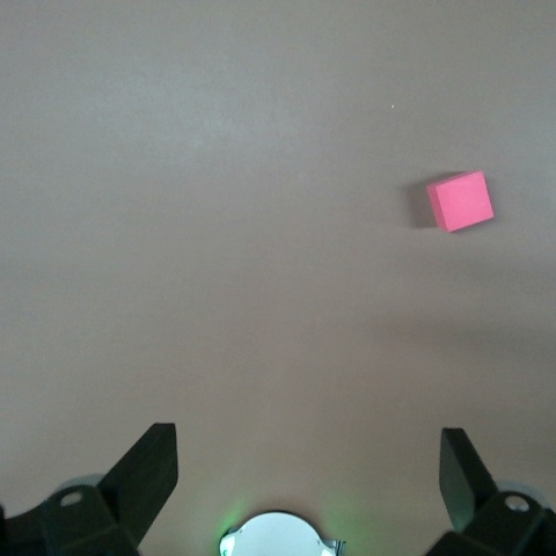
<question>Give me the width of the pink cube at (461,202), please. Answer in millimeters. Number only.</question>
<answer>68</answer>
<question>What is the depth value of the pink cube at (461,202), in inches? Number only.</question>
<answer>21.7</answer>
